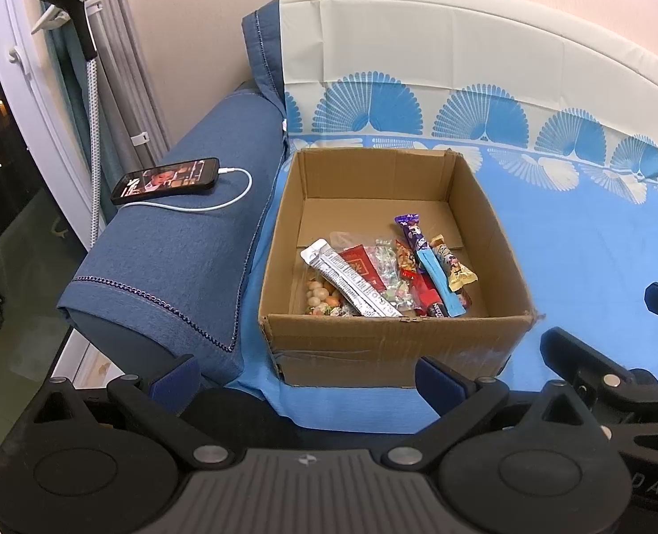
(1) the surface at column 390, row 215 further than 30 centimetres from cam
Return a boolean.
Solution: true
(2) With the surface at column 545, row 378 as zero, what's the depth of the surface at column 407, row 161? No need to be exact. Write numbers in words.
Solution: seventeen centimetres
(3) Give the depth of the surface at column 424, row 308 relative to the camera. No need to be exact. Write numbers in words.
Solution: forty centimetres
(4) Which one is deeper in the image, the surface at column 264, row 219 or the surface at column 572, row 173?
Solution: the surface at column 572, row 173
